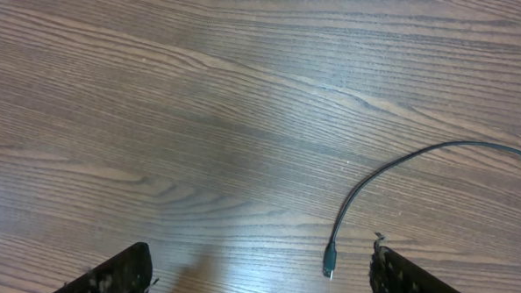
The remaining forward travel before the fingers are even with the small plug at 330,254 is 211 mm.
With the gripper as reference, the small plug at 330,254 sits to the right.
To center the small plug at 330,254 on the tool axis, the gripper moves 88 mm to the right and 208 mm down.
